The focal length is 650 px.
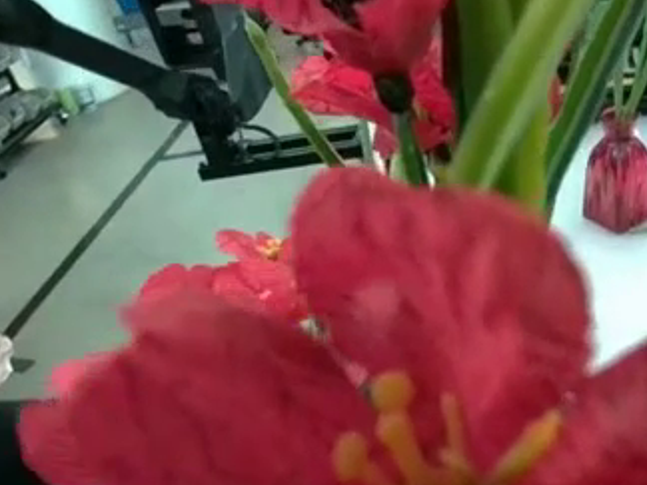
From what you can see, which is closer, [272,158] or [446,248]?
[446,248]

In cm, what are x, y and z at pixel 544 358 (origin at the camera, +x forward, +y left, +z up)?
(6.5, -2.3, -1.2)

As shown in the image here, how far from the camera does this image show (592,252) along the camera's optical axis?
0.596 meters

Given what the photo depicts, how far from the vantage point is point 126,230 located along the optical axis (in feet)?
9.530

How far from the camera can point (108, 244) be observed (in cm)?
282.3

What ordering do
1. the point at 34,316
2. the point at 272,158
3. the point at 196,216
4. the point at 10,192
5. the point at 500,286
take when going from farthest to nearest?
1. the point at 10,192
2. the point at 196,216
3. the point at 34,316
4. the point at 272,158
5. the point at 500,286

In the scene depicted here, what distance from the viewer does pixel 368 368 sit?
2.71 inches

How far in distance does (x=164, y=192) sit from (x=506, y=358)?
10.568ft

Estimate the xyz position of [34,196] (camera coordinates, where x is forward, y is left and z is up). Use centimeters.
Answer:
(352.8, 149.9, 24.0)

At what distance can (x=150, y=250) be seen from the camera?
2683 millimetres

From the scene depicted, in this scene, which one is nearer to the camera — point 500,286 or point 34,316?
point 500,286

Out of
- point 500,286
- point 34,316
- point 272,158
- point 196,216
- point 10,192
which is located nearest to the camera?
point 500,286

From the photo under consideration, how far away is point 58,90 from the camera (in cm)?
459.3

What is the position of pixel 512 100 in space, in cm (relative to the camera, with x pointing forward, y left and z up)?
(8.7, -2.6, 2.0)

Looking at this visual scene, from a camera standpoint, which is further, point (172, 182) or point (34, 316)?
point (172, 182)

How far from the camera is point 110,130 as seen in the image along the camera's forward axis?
4240 mm

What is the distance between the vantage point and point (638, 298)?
0.526 m

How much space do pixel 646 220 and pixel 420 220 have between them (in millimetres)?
622

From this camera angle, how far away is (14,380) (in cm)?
215.0

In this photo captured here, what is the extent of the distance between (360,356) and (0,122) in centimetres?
439.6

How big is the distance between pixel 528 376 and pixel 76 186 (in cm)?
368.7

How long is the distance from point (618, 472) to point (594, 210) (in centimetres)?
60.9
